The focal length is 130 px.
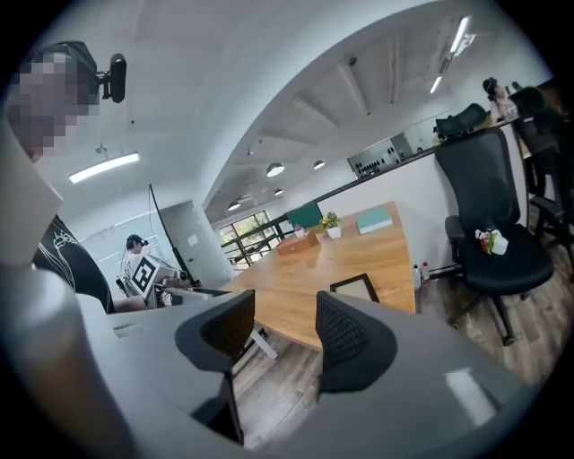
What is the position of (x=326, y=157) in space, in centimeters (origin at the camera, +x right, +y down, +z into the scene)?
(185.1, -307.9, 547.9)

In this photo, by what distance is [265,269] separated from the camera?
0.80 metres

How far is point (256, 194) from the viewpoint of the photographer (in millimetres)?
6351

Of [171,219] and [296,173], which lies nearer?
[171,219]

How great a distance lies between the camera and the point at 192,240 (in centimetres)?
309.1

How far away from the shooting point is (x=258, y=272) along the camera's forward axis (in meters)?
0.82

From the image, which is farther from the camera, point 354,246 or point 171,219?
point 171,219

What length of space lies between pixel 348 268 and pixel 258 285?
1.396 feet

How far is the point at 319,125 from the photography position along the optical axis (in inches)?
157.35

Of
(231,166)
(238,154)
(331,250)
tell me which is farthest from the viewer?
(231,166)

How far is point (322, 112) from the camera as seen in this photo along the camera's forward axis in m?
3.35

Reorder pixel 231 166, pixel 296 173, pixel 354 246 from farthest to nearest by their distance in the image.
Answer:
pixel 296 173 > pixel 231 166 > pixel 354 246

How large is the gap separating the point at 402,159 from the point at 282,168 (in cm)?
479.5

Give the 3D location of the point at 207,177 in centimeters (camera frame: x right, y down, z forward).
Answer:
(-162.3, -104.3, 252.5)

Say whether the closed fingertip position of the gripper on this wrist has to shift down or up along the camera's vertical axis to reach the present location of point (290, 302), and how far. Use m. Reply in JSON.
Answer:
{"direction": "down", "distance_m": 0.192}

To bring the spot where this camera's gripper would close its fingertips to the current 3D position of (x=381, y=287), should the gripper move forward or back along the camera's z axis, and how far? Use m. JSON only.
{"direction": "forward", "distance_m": 0.170}

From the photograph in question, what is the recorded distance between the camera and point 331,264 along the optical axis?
50.9 centimetres

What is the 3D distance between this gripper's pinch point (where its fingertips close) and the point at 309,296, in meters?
0.34

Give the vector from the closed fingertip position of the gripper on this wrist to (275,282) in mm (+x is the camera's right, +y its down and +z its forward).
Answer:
(-35, 200, 476)

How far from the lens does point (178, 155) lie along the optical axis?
8.612 feet

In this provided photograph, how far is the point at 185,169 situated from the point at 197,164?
67.4 centimetres

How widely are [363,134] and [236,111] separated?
5130mm

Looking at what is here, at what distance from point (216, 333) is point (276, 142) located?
16.234 ft

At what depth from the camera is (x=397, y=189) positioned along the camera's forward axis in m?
0.76

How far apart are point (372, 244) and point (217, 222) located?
20.016 ft

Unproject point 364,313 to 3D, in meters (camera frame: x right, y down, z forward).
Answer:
(0.042, 0.045, 0.058)
